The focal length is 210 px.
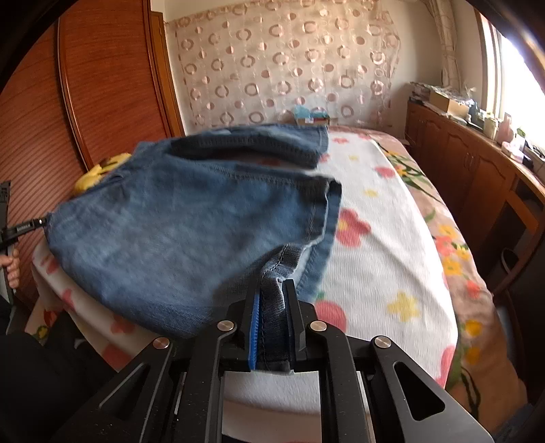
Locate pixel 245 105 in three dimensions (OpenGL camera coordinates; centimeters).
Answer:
(-23.8, 124.4, -180.0)

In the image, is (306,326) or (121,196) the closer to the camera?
(306,326)

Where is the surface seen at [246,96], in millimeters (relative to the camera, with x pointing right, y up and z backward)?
(-221, 1310, -1735)

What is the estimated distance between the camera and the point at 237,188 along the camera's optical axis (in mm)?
237

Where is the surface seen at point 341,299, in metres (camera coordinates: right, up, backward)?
(0.050, -0.046, -0.142)

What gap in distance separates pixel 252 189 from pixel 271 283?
0.483 ft

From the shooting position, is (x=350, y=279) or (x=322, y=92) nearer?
(x=350, y=279)

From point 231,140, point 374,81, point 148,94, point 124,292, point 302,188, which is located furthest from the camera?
point 374,81

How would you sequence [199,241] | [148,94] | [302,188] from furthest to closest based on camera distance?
[148,94]
[302,188]
[199,241]

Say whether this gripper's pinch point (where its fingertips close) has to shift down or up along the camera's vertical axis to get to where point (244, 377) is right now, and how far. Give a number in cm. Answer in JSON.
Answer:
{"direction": "down", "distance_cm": 4.8}

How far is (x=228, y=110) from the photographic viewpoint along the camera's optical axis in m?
1.86

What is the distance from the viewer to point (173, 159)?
0.894 feet

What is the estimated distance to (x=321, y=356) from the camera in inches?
2.58

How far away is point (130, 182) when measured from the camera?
25.9cm

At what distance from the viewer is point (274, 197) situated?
225 millimetres

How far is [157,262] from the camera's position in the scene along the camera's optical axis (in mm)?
170

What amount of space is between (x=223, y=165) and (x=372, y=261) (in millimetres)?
208

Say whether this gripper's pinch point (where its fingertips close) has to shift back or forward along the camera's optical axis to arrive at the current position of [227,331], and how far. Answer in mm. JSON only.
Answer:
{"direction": "back", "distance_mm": 55}

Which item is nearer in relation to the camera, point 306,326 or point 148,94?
point 306,326

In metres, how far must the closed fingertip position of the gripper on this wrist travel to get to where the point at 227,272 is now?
0.05

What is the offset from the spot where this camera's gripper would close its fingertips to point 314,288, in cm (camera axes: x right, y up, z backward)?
(3.0, -0.2, -1.8)

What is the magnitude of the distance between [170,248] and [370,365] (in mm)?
179

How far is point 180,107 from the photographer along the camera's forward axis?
6.182 feet

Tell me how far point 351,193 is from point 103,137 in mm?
1087

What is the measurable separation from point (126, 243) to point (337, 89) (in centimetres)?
202.3

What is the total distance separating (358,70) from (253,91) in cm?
99.2

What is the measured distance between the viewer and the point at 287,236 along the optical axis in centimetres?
18.5
